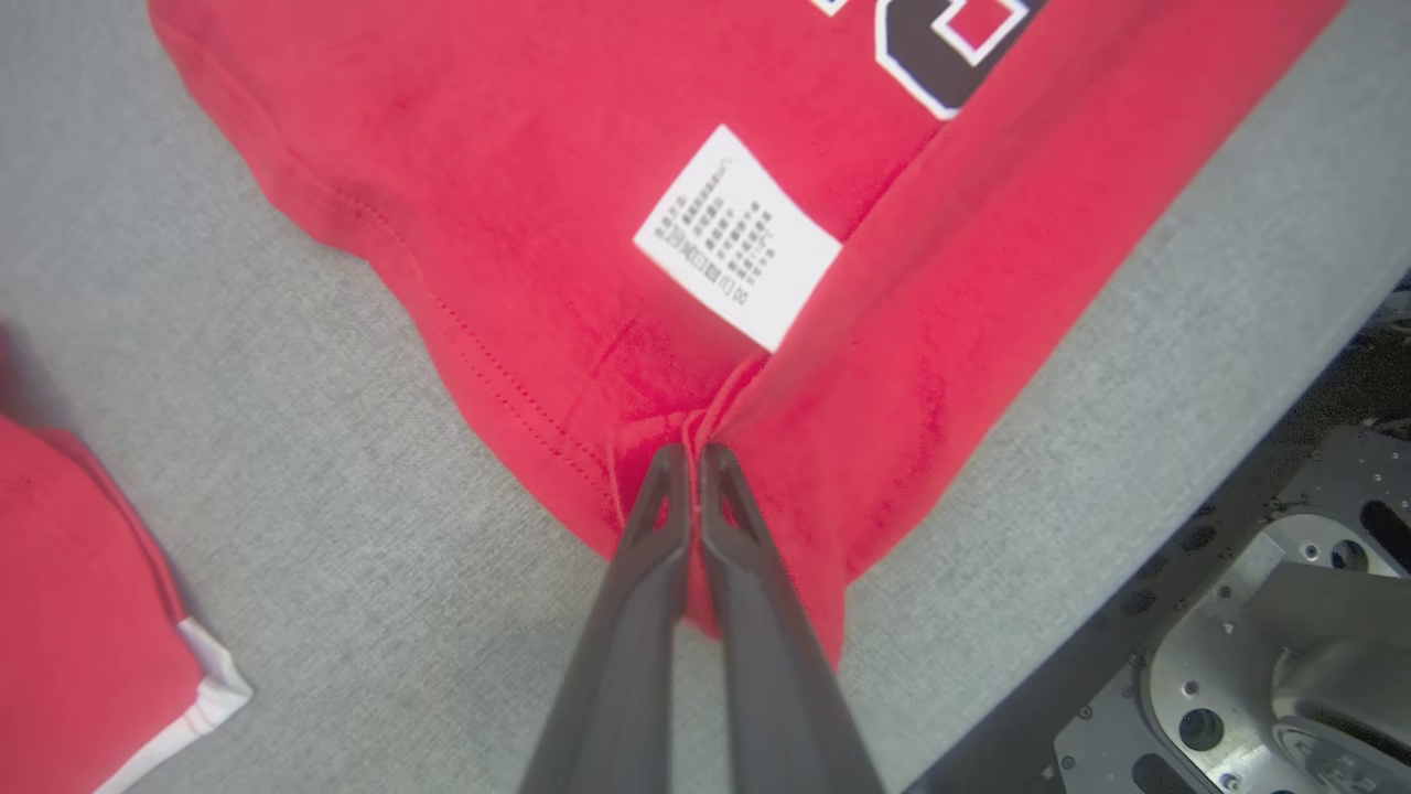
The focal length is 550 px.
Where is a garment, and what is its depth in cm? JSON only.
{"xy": [467, 136], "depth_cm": 14.0}
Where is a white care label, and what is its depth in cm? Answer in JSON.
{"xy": [728, 235], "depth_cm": 13.2}
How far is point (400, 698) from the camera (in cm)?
13.6
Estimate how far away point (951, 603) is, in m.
0.137
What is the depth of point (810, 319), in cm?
12.5
